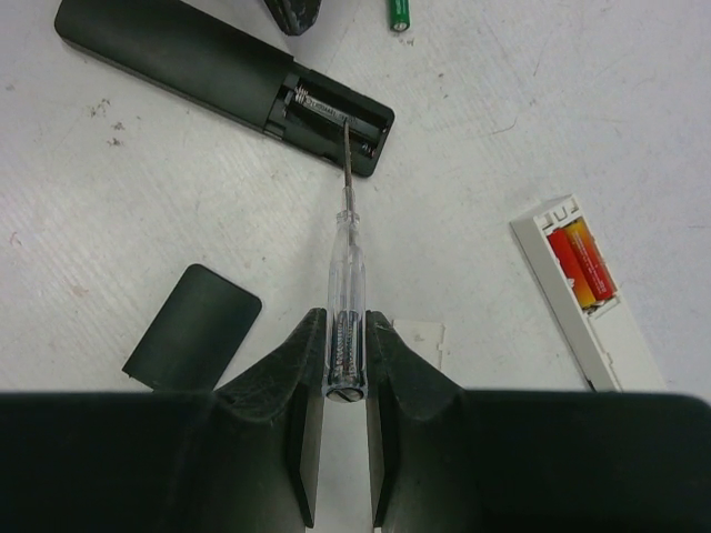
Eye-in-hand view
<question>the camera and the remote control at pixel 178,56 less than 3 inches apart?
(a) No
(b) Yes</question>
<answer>a</answer>
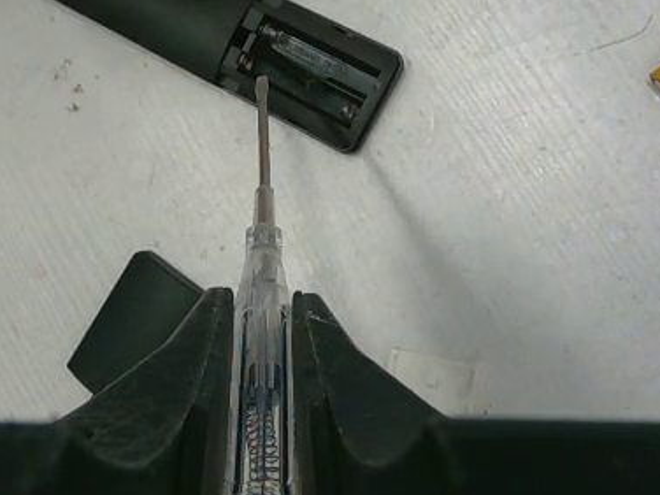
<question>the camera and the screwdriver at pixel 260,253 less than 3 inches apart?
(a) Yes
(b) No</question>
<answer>b</answer>
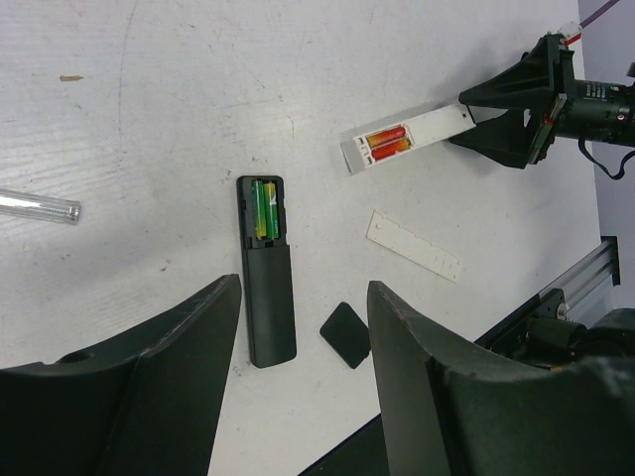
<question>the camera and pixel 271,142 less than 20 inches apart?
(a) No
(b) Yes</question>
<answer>b</answer>
